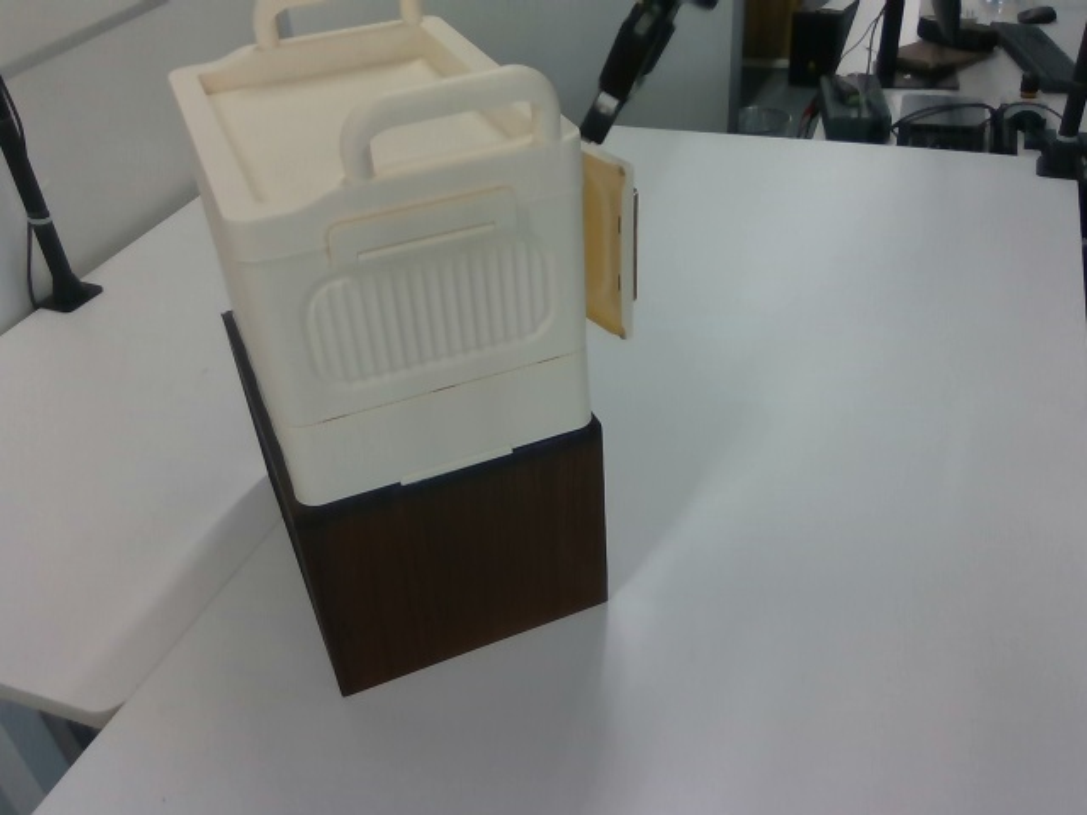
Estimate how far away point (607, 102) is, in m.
0.835
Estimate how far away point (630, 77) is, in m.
0.795
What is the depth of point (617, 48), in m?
0.781
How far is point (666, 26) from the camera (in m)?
0.799
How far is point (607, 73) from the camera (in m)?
0.802
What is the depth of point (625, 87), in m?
0.804
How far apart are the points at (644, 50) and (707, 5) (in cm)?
6.8
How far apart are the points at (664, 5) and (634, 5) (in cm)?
3.3
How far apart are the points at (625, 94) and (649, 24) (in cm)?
6.5
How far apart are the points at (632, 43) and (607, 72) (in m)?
0.036
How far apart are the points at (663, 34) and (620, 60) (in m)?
0.044
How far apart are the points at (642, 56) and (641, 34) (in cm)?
1.7
